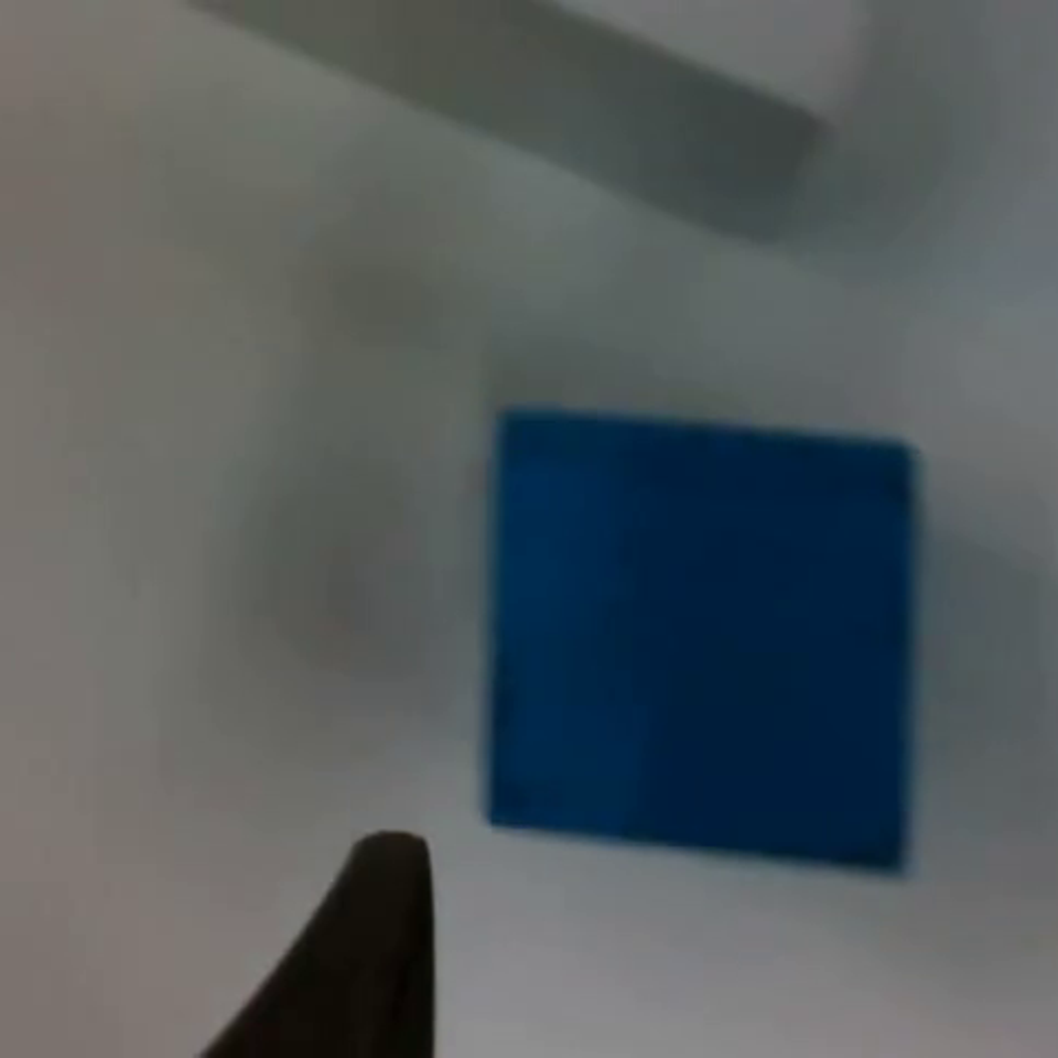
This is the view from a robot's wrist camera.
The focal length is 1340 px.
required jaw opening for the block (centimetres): 5.0
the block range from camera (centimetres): 16.2
